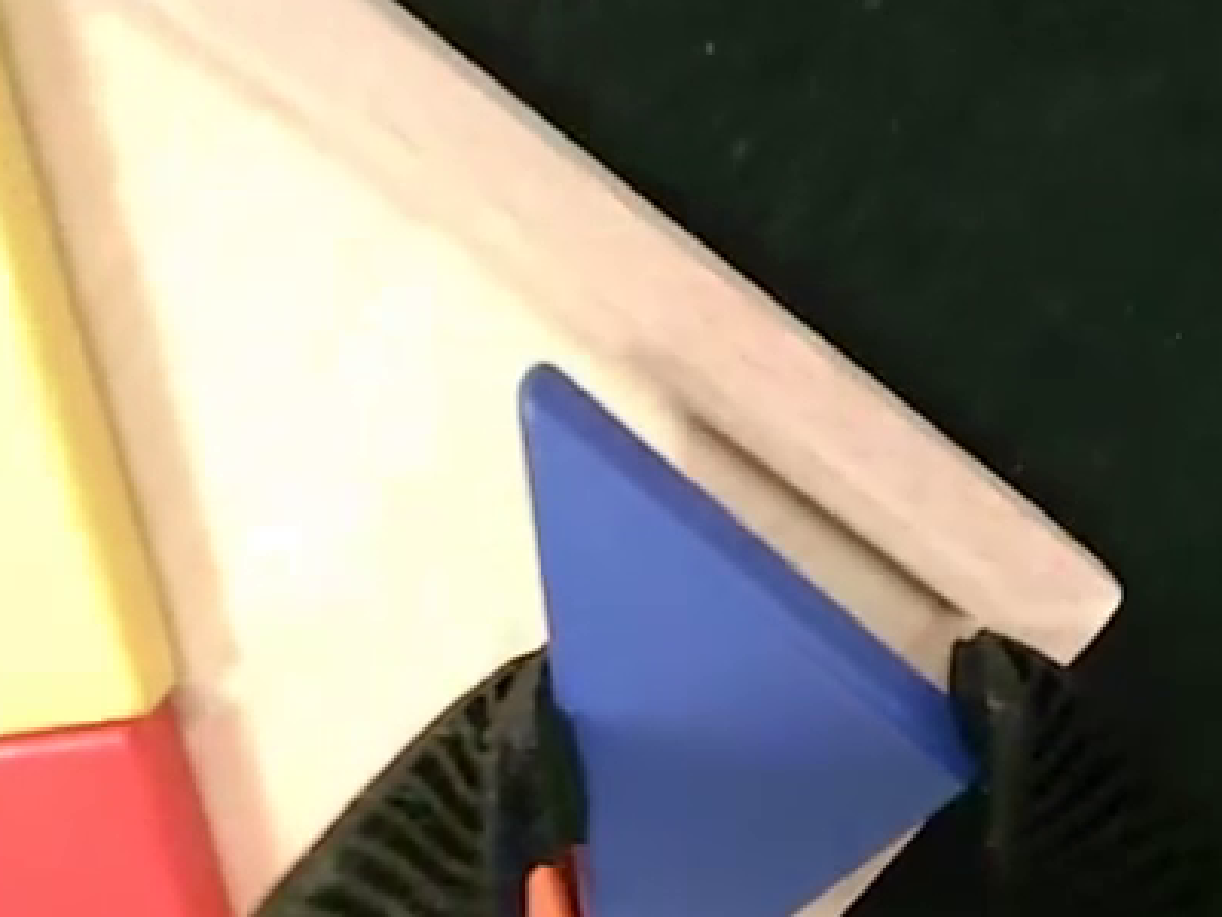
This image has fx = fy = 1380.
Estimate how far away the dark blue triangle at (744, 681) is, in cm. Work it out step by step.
Real size ≈ 2.8 cm
Opposite edges: (560, 705), (902, 661)
Apparent size = √((902 - 560)² + (705 - 661)²) = 345 px
Distance = focal length × real size / apparent size = 1380 × 2.8 / 345 = 11.2 cm
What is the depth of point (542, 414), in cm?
10.0
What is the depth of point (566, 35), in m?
0.109
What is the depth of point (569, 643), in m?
0.108
